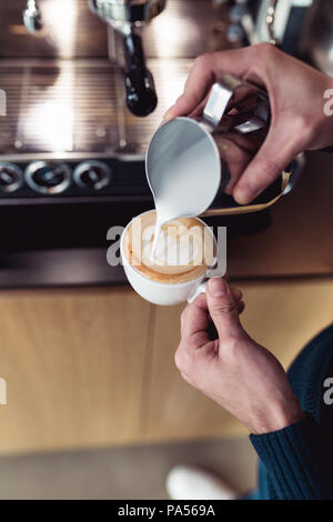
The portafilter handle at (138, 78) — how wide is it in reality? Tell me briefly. Measured across, the portafilter handle at (138, 78) comes to 3.1 centimetres.
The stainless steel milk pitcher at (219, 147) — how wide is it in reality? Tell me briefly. Measured across, the stainless steel milk pitcher at (219, 147) comes to 10.2 centimetres.
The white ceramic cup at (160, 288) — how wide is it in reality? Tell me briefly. Measured across, the white ceramic cup at (160, 288) comes to 9.8 centimetres.
